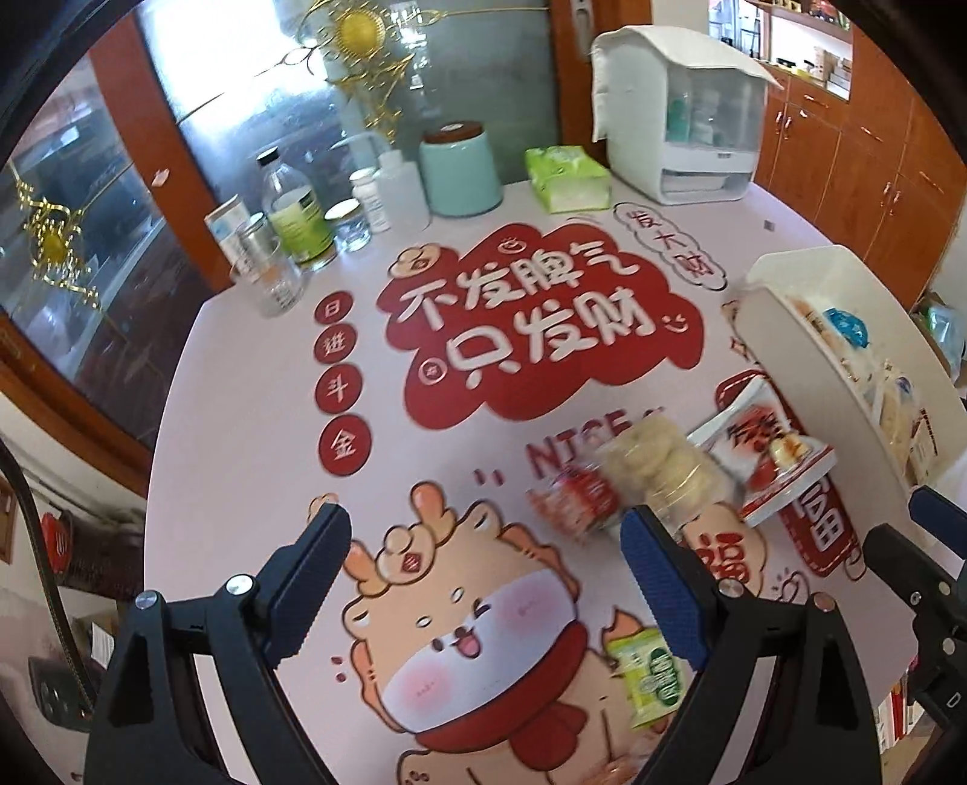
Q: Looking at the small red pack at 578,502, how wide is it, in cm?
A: 5.0 centimeters
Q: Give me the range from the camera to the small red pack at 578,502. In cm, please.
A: 23.2 centimeters
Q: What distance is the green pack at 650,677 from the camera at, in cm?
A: 17.3 centimeters
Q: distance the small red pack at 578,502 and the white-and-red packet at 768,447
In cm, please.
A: 14.6 centimeters
